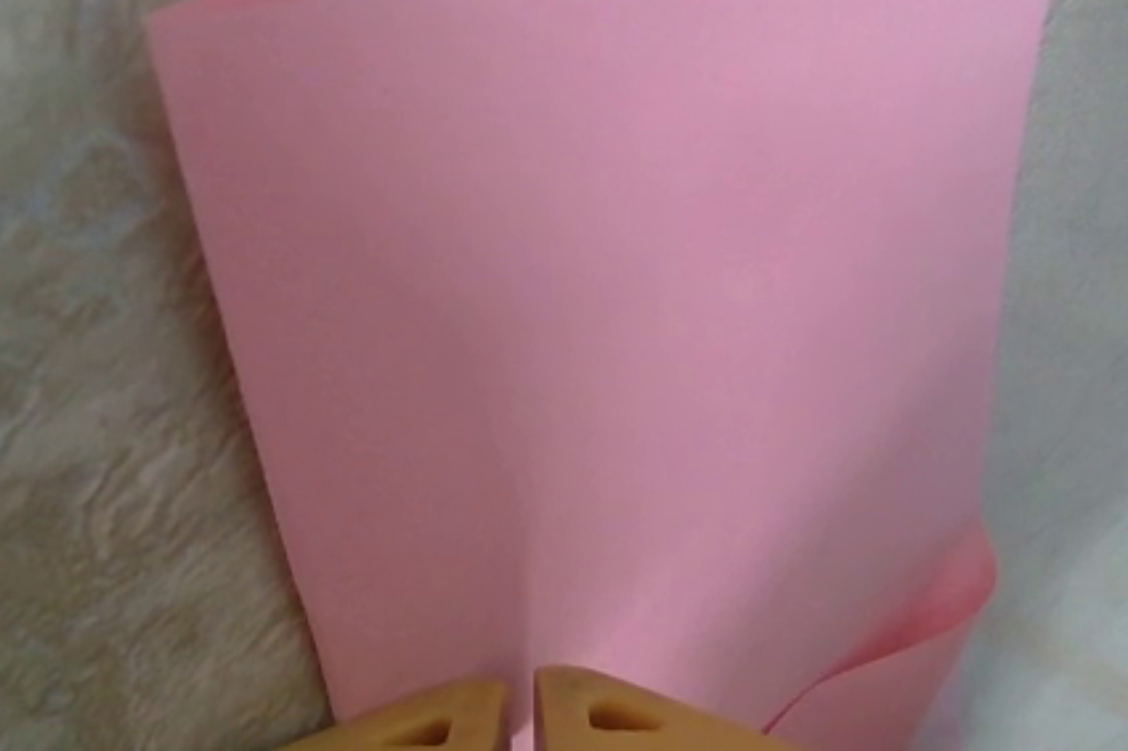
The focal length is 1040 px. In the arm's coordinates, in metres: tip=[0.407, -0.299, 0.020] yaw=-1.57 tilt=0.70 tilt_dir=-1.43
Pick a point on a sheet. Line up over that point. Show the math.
Sheet: at (646, 290)
Where the gripper would land: (506, 709)
Gap right in the image ~ 0.013 m
Gap up in the image ~ 0.039 m
Image right, in the arm's axes = (cos(yaw), sin(yaw)) = (cos(-1.57), sin(-1.57)) = (0.001, -1.000)
Image up, in the arm's axes = (-sin(yaw), cos(yaw)) = (1.000, 0.001)
Move = gap right * image right + gap up * image up = 0.013 * (0.001, -1.000) + 0.039 * (1.000, 0.001) = (0.039, -0.013) m
Goal = tip + move = (0.407, -0.299) + (0.039, -0.013) = (0.446, -0.312) m
Length of the move = sqrt(0.039**2 + (-0.013)**2) = 0.041 m
Already lined up (within 0.02 m)? 0.041 >= 0.02, so no
